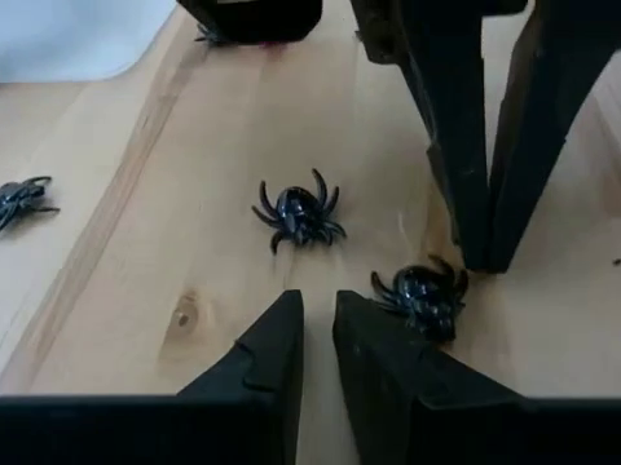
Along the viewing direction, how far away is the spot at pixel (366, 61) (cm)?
18.4 cm.
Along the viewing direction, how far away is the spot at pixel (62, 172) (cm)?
15.8 cm.
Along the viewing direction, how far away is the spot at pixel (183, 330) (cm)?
11.3 cm.
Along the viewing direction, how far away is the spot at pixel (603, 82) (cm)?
16.1 cm.
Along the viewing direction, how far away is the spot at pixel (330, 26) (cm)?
20.6 cm.
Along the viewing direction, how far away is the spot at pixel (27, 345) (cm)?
11.3 cm.
